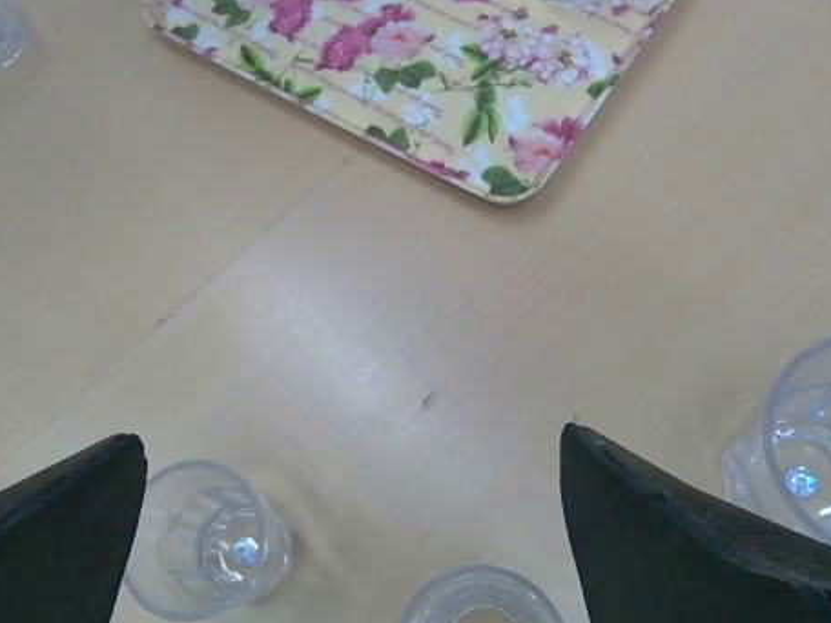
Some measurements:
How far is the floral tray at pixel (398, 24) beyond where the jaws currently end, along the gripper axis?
~0.357 metres
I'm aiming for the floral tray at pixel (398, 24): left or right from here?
right
